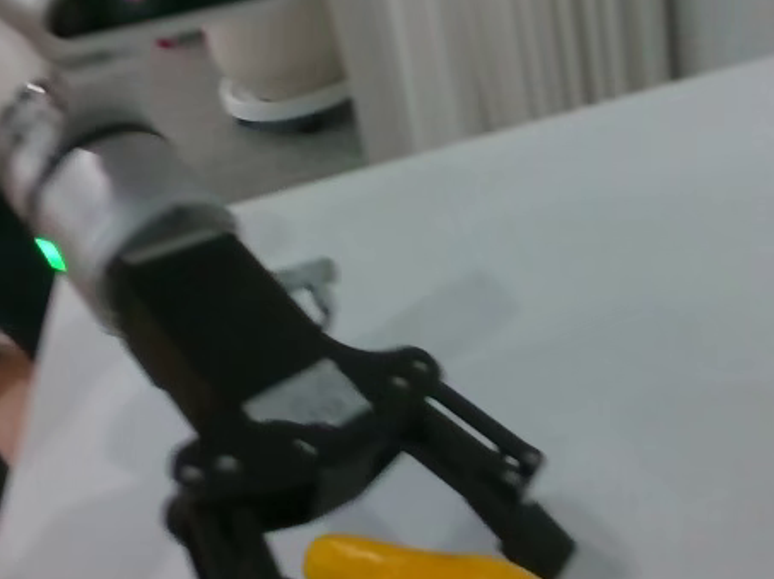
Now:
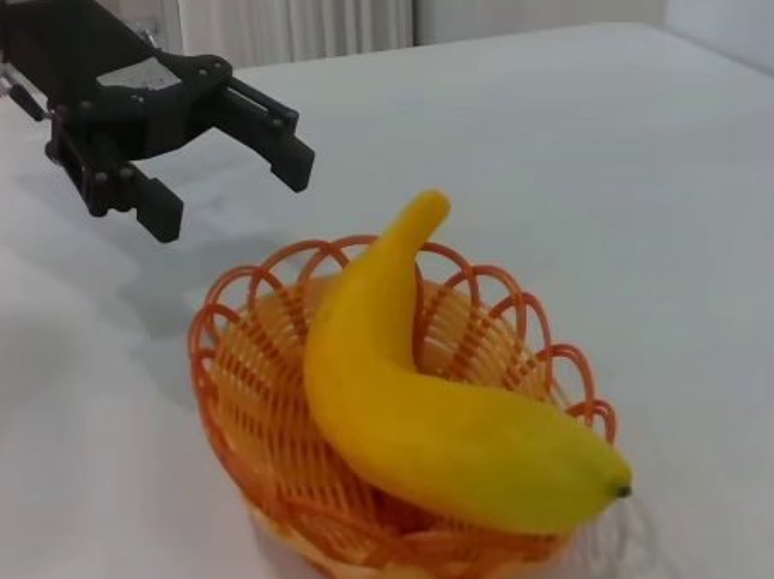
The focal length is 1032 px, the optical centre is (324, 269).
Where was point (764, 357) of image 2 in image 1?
out of view
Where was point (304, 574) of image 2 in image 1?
out of view
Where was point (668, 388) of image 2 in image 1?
out of view
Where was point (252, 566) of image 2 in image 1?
out of view
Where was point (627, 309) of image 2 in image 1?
out of view
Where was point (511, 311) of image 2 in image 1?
out of view
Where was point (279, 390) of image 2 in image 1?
out of view
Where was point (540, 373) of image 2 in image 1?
out of view
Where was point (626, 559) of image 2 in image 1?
out of view
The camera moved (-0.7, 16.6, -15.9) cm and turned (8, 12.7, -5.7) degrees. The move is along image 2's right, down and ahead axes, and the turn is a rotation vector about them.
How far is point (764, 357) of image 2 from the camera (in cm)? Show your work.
Match in image 1: out of view, so can't triangulate
Estimated depth ≈ 40.6 cm
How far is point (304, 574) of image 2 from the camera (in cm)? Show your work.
Match in image 1: out of view, so can't triangulate
Estimated depth ≈ 31.4 cm
